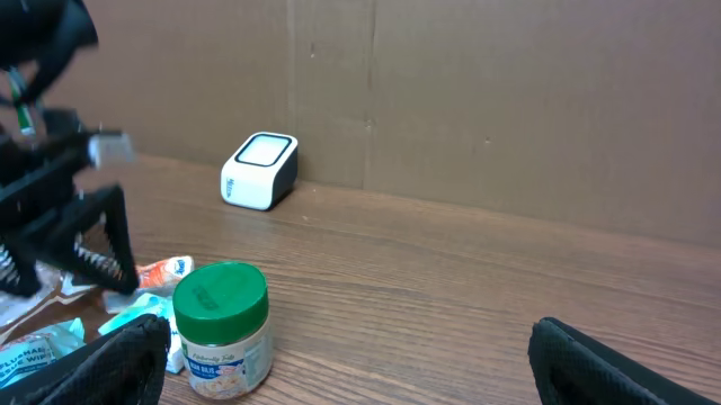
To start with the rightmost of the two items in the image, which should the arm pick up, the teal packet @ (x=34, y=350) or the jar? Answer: the jar
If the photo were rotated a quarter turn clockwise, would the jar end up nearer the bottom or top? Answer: top
